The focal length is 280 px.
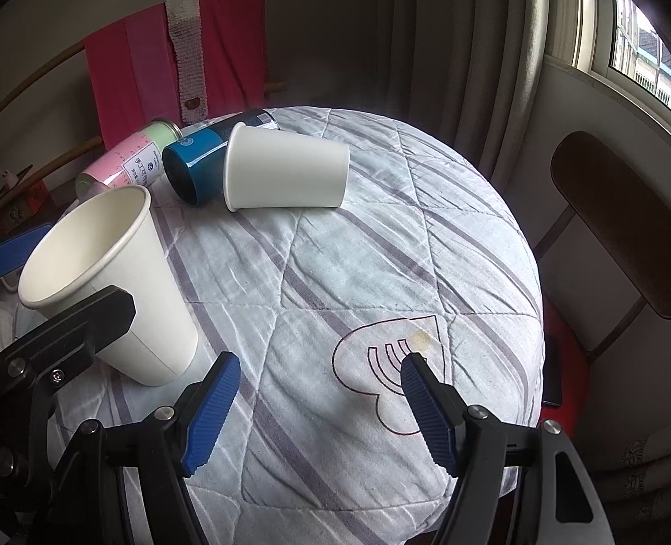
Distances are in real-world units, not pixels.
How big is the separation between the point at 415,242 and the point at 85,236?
0.209 metres

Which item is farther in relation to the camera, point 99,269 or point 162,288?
point 162,288

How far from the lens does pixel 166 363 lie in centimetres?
11.5

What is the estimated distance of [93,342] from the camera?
5.9 centimetres

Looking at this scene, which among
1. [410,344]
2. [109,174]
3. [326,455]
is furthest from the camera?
[109,174]

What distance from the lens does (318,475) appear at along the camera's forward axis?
10.1cm

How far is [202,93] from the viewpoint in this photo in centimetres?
80.6

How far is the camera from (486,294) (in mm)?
172

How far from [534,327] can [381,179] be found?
187 millimetres

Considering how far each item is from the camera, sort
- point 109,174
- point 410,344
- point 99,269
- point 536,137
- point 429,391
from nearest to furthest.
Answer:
point 99,269 → point 429,391 → point 410,344 → point 109,174 → point 536,137

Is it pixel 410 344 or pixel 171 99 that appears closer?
pixel 410 344

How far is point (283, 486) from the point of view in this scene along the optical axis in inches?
3.79

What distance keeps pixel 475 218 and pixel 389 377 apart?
0.554 ft

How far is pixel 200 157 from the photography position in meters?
0.201

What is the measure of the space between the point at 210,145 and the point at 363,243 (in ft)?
0.506

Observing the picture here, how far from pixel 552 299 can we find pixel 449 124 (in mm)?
596

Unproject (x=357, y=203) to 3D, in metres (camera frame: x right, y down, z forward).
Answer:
(0.018, -0.057, 0.229)

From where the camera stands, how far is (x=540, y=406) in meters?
0.166

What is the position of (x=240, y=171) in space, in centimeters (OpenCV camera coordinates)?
(-6.4, -7.0, 17.7)

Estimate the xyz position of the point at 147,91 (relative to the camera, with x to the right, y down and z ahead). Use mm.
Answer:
(-680, -691, 710)

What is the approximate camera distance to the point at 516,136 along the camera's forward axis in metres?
0.553

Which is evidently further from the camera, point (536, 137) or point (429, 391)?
point (536, 137)

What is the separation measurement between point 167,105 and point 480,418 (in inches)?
46.77
